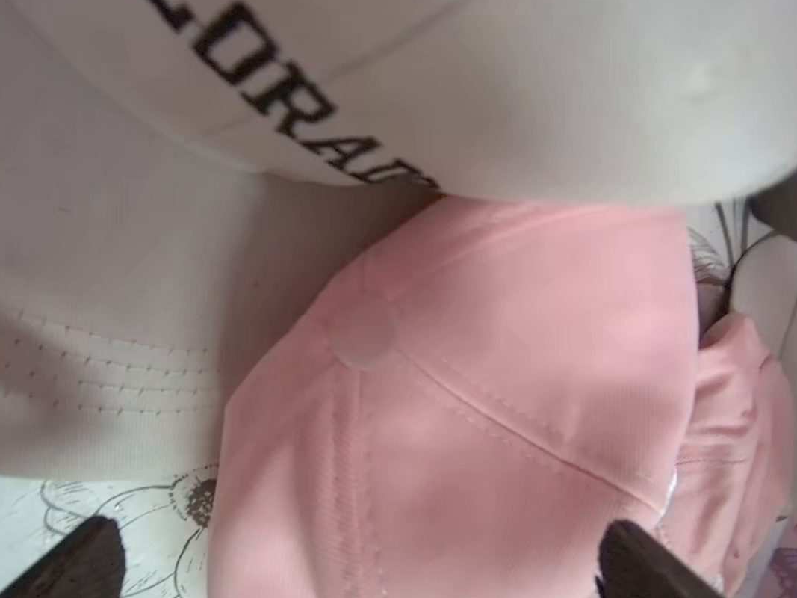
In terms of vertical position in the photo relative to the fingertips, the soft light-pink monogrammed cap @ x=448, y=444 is further up.
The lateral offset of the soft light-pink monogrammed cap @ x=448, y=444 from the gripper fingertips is 2.0 centimeters to the right.
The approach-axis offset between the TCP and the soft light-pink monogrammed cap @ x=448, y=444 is 2.7 centimeters.
